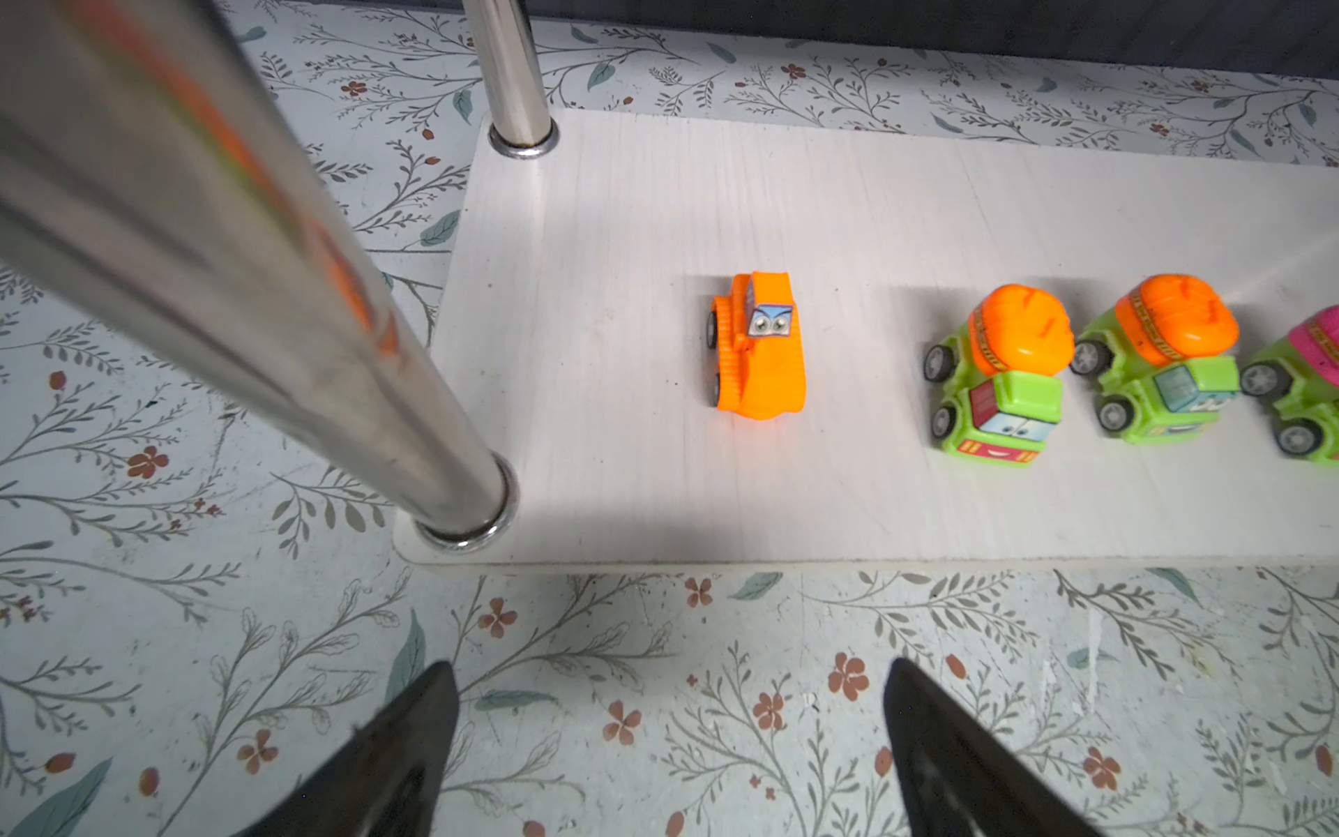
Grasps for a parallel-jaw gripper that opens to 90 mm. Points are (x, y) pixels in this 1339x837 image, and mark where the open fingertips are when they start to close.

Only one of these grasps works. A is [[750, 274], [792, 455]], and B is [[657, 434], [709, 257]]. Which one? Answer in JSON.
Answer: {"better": "A", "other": "slips"}

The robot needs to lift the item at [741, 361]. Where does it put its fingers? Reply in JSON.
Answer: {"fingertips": [[682, 359], [817, 356]]}

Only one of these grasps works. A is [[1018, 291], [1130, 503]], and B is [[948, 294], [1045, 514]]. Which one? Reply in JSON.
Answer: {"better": "B", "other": "misses"}

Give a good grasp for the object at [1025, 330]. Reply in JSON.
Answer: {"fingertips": [[886, 378], [1073, 403]]}

